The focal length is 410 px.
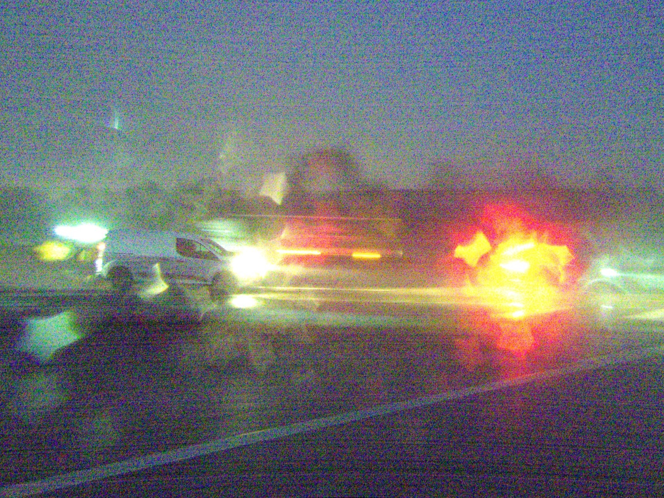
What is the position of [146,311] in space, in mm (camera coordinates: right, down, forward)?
(-3094, 1001, 7022)

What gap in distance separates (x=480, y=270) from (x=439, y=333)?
1104cm

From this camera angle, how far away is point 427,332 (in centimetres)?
705

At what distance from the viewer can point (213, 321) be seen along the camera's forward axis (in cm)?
722

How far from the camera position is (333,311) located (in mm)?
7504

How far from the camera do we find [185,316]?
23.5 ft

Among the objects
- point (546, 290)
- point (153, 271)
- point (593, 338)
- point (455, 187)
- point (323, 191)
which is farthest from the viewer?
point (323, 191)

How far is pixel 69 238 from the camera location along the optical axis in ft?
41.3

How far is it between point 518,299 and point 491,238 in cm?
4819

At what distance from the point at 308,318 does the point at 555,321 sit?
494 centimetres

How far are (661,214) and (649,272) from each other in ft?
123

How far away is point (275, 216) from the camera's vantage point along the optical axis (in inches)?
1423

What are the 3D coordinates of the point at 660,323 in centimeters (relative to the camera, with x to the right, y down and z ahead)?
(654, 143, 778)

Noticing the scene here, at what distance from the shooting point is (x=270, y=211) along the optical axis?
119 ft

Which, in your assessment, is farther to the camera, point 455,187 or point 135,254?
point 455,187

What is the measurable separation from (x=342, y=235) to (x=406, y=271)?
12.7 metres

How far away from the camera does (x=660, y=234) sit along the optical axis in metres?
51.6

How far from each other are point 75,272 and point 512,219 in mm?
54223

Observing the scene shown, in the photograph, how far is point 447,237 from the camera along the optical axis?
5633 cm

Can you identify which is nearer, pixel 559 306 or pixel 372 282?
pixel 559 306

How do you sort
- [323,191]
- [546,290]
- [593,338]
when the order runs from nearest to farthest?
[593,338], [546,290], [323,191]

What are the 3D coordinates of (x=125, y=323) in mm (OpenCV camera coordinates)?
(-3402, 1186, 6950)
